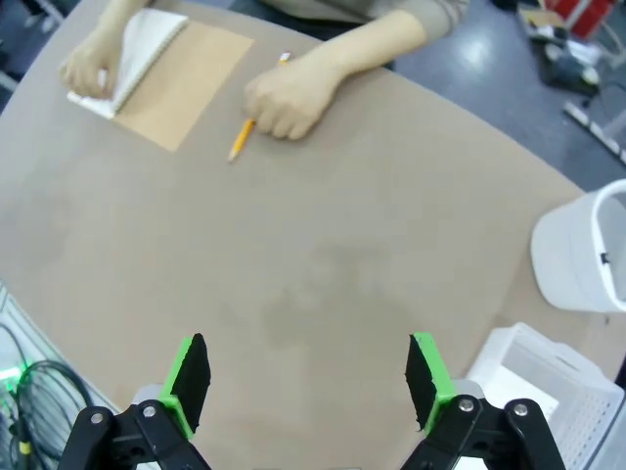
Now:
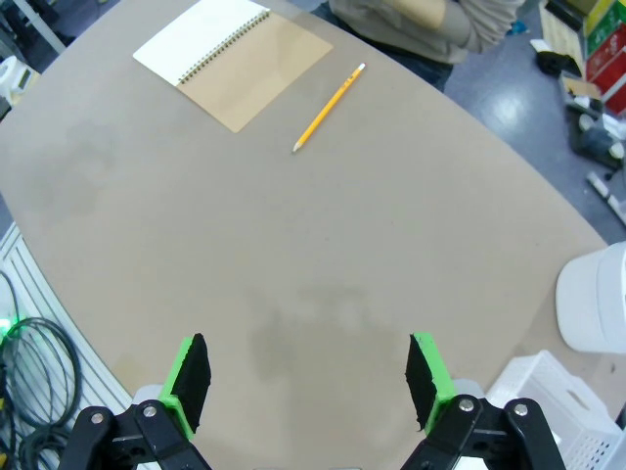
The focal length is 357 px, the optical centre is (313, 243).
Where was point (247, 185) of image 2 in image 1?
[194, 203]
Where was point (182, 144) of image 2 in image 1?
[127, 175]
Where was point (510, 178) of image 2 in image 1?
[462, 139]
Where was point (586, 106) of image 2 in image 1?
[550, 35]
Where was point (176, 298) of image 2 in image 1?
[151, 325]
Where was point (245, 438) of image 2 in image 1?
[241, 444]
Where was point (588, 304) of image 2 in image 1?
[562, 262]
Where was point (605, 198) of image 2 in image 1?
[587, 126]
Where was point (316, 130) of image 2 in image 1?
[250, 132]
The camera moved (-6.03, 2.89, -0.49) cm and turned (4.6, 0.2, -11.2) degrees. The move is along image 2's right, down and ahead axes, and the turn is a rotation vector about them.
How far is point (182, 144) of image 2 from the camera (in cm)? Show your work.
Same point in image 1: (127, 175)
Lens distortion: too large to triangulate
Estimated depth ≈ 46.4 cm
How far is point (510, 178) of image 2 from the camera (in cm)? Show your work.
Same point in image 1: (462, 139)
Lens distortion: too large to triangulate
Estimated depth ≈ 43.9 cm
